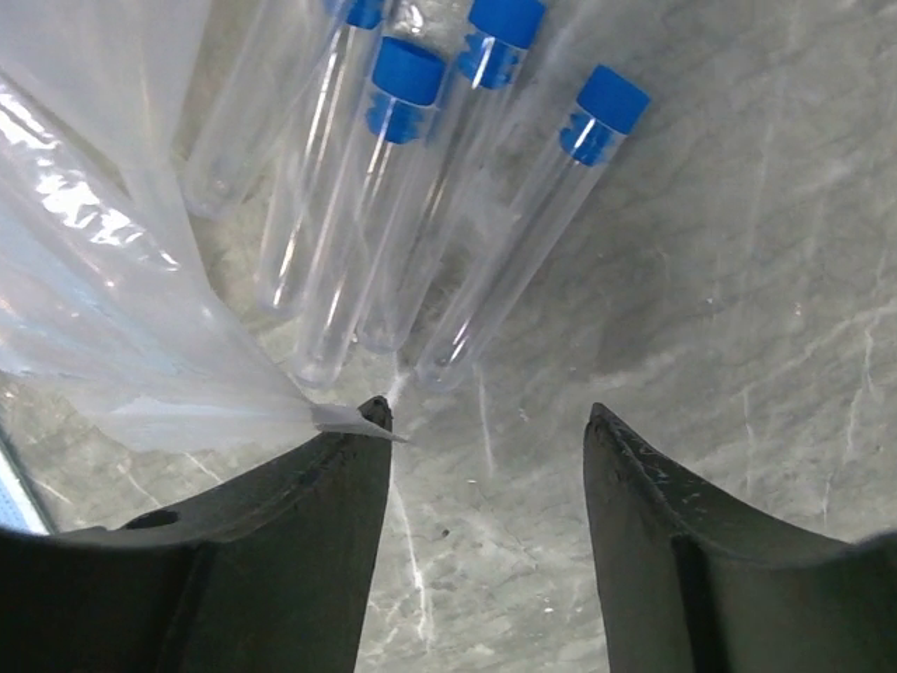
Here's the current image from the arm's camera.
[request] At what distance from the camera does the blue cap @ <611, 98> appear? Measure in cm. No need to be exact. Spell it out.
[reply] twelve centimetres
